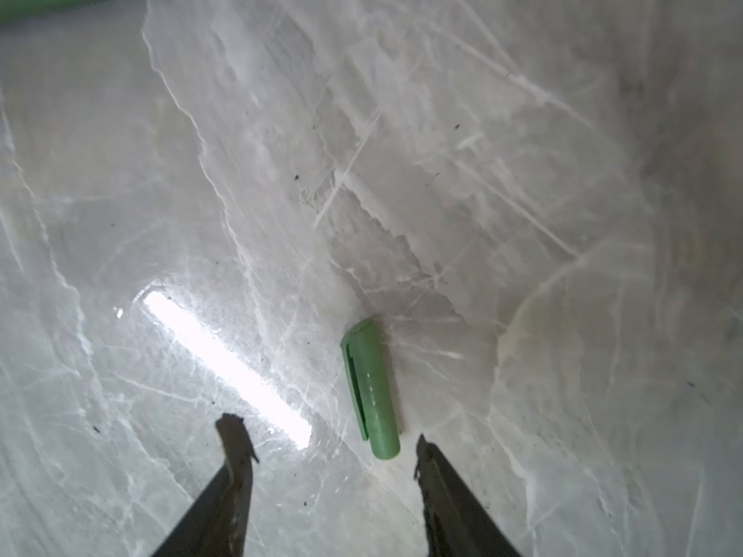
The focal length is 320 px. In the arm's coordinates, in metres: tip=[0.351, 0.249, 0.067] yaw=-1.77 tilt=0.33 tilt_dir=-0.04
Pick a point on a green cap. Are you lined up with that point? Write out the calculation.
Green cap: at (360, 344)
Going straight down, the gripper lands at: (335, 378)
Offset right in the picture ~ 0.012 m
Offset up in the picture ~ 0.019 m
Picture right, in the arm's axes = (cos(yaw), sin(yaw)) = (cos(-1.77), sin(-1.77)) = (-0.198, -0.980)
Picture up, in the arm's axes = (-sin(yaw), cos(yaw)) = (0.980, -0.198)
Move = offset right * picture right + offset up * picture up = 0.012 * (-0.198, -0.980) + 0.019 * (0.980, -0.198) = (0.016, -0.016) m
Target = tip + move = (0.351, 0.249) + (0.016, -0.016) = (0.367, 0.233) m
Length of the move = sqrt(0.016**2 + (-0.016)**2) = 0.023 m
Lined up (within 0.02 m)? 0.023 >= 0.02, so no
